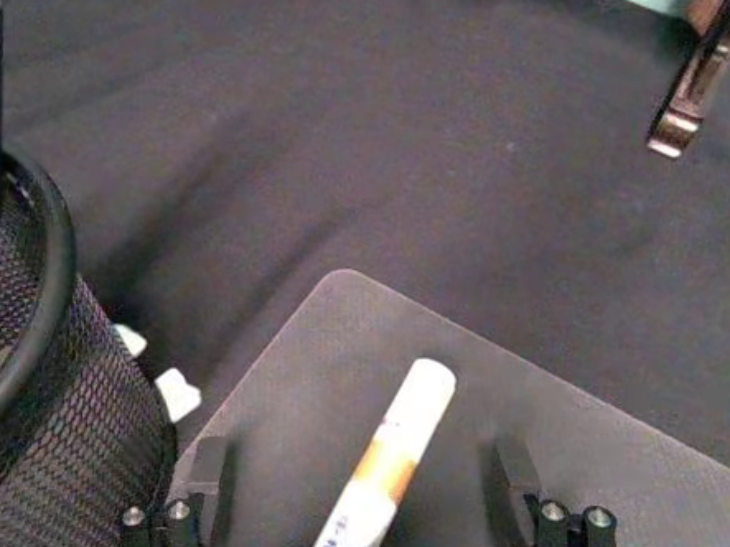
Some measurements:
point-to-point distance the surface at [544, 25]–the surface at [18, 541]: 30.2 centimetres.
point-to-point distance the surface at [61, 50]–the surface at [442, 73]: 17.8 centimetres.
point-to-point distance the surface at [585, 73]–the surface at [310, 182]: 14.1 centimetres.
the surface at [442, 73] depth: 29.5 centimetres.
depth to the surface at [18, 541]: 13.0 centimetres.
